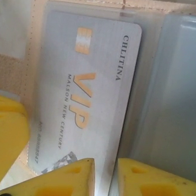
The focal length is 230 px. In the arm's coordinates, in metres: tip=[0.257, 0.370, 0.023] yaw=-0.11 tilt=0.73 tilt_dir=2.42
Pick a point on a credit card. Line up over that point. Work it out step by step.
Credit card: at (85, 97)
Going straight down, the gripper lands at: (112, 166)
Error right in the image ≈ -0.017 m
Error up in the image ≈ 0.027 m
Image right, in the arm's axes = (cos(yaw), sin(yaw)) = (cos(-0.11), sin(-0.11)) = (0.994, -0.110)
Image up, in the arm's axes = (-sin(yaw), cos(yaw)) = (0.110, 0.994)
Move = error right × image right + error up × image up = -0.017 × (0.994, -0.110) + 0.027 × (0.110, 0.994) = (-0.014, 0.029) m
Goal = tip + move = (0.257, 0.370) + (-0.014, 0.029) = (0.243, 0.399) m
Length of the move = √((-0.014)² + 0.029²) = 0.032 m
Lined up before the move (within 0.02 m)? 0.032 ≥ 0.02, so no
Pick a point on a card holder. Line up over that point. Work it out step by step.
Card holder: at (37, 3)
Going straight down, the gripper lands at: (112, 166)
Error right in the image ≈ -0.054 m
Error up in the image ≈ 0.078 m
Image right, in the arm's axes = (cos(yaw), sin(yaw)) = (cos(-0.11), sin(-0.11)) = (0.994, -0.110)
Image up, in the arm's axes = (-sin(yaw), cos(yaw)) = (0.110, 0.994)
Move = error right × image right + error up × image up = -0.054 × (0.994, -0.110) + 0.078 × (0.110, 0.994) = (-0.045, 0.083) m
Goal = tip + move = (0.257, 0.370) + (-0.045, 0.083) = (0.212, 0.453) m
Length of the move = √((-0.045)² + 0.083²) = 0.094 m
Lined up before the move (within 0.02 m)? 0.094 ≥ 0.02, so no
